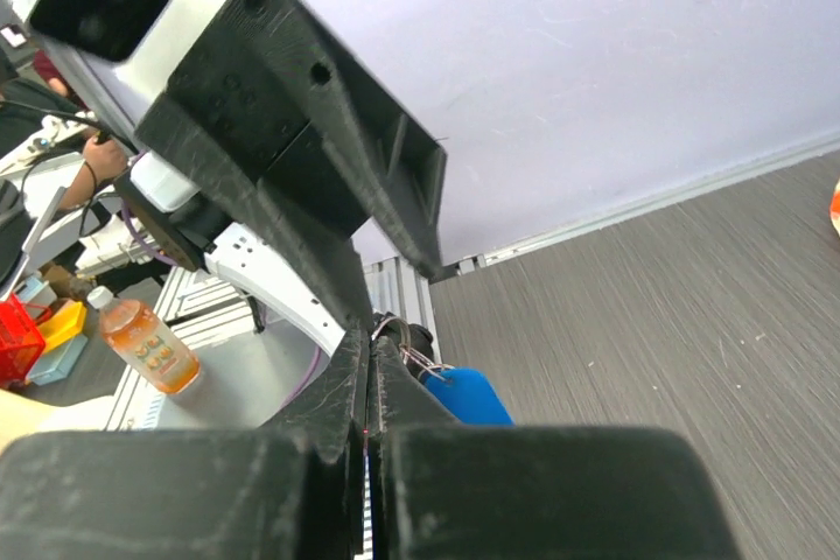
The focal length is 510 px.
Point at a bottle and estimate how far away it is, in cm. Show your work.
Pixel: (135, 333)
Edge pixels: (93, 289), (186, 385)
Apparent span = √((186 − 93)² + (385 − 289)²) = 134 px
Real span ≈ 20.1 cm
Depth = focal length × real span / apparent span = 510 × 20.1 / 134 = 76.5 cm
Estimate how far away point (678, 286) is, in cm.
59.7
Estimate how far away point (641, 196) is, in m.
0.78
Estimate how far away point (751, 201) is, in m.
0.64
